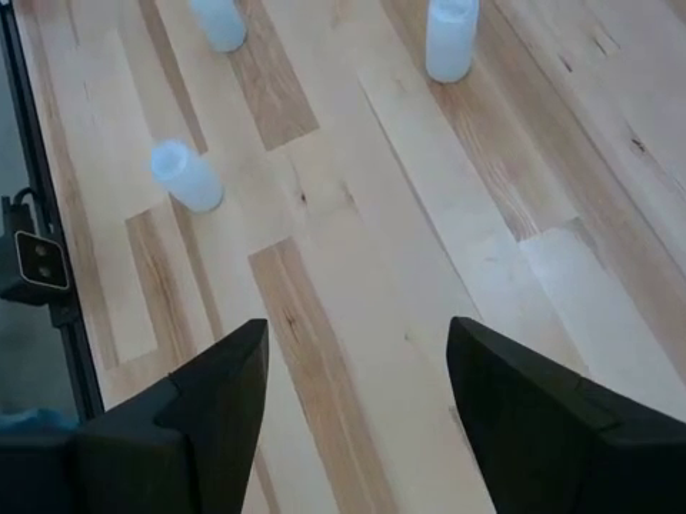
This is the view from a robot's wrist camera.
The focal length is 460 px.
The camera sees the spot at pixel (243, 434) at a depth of 0.083m.
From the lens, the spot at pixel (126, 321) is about 0.347m away.
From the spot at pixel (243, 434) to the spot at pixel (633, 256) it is 0.301m.
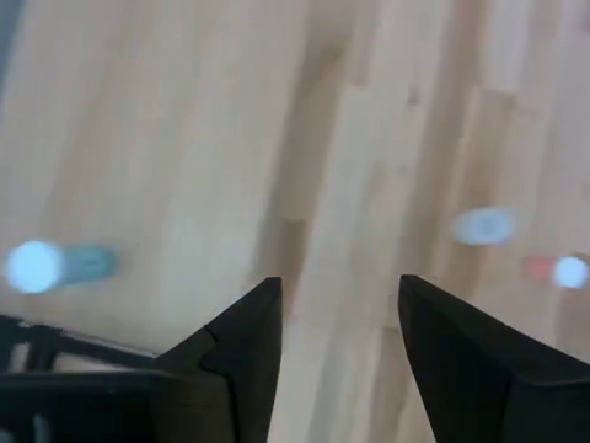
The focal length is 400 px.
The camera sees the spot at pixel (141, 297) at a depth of 0.263m.
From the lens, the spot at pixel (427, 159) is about 0.406m away.
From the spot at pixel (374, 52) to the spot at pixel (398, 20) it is 0.043m.
